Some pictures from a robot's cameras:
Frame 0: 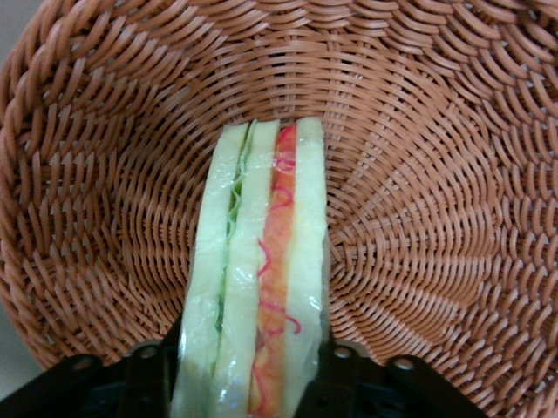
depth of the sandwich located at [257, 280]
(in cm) 12 cm
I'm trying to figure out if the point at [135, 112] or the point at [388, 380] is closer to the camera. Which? the point at [388, 380]
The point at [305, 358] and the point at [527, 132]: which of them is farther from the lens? the point at [527, 132]
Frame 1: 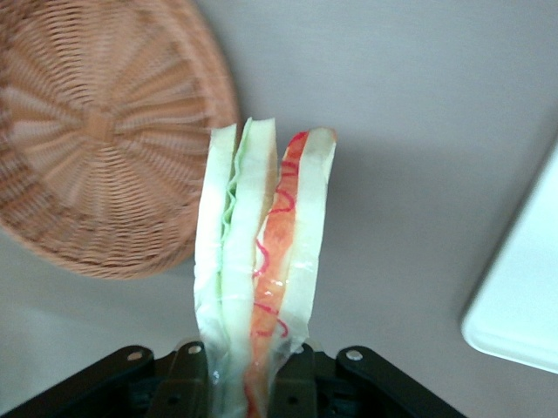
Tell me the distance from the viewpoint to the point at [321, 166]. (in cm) 13 cm
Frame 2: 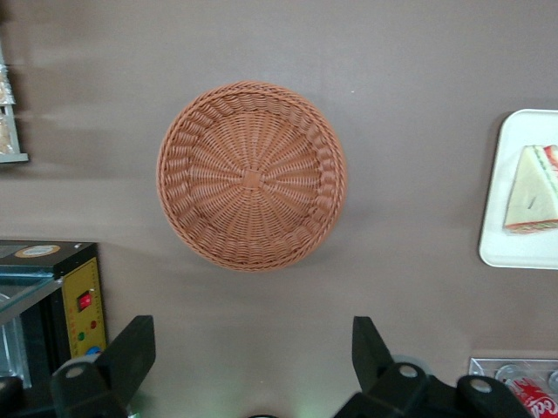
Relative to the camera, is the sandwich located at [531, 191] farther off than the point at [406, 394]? yes
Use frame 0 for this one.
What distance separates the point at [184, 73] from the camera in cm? 16 cm
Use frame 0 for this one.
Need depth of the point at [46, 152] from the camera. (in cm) 15 cm
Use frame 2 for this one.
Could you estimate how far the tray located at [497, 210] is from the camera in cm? 57 cm
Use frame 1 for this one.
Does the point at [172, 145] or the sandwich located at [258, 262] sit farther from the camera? the point at [172, 145]
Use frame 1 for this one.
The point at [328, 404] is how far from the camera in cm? 11 cm
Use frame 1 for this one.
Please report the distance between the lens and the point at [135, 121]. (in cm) 32 cm
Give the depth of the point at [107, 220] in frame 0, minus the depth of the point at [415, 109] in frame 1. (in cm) -10 cm
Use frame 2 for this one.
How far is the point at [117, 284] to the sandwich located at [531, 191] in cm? 72 cm
